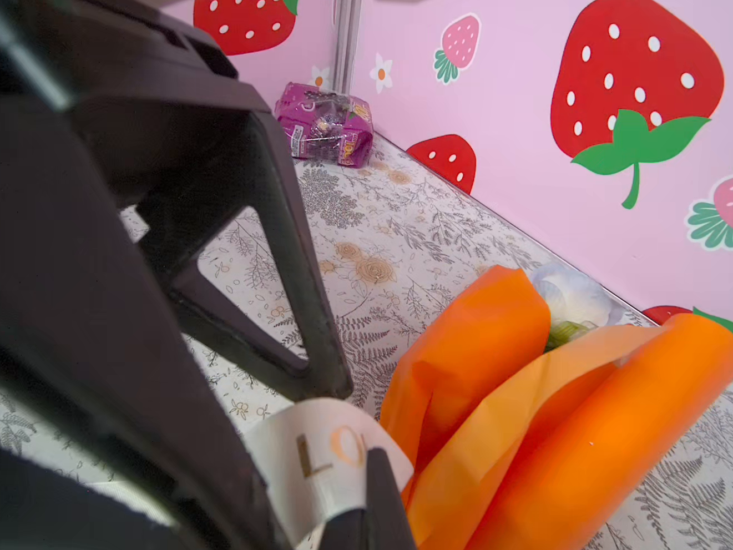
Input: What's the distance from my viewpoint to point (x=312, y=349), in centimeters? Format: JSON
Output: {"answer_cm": 10.8}
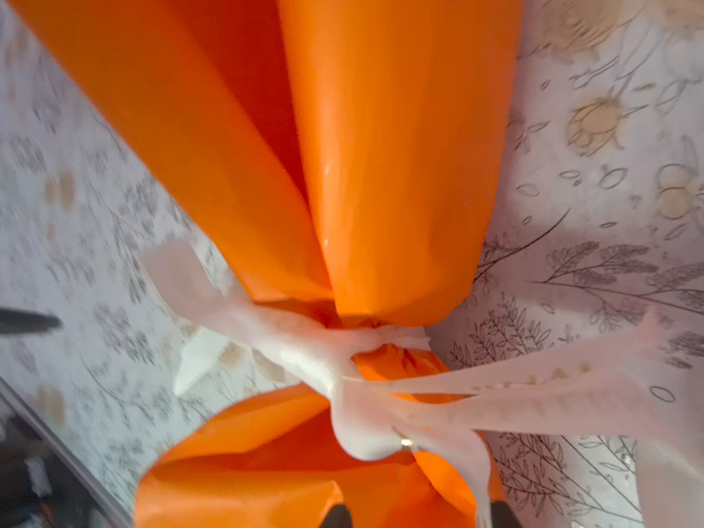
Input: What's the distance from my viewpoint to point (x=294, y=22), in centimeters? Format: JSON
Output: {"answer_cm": 11.3}
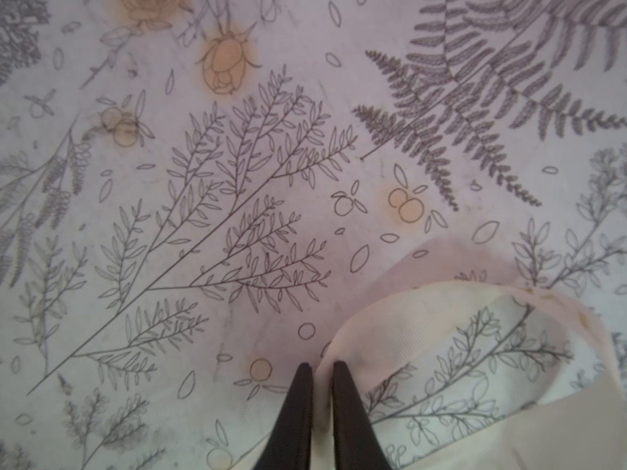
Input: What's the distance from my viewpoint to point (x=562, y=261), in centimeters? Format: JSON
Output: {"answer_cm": 9.0}
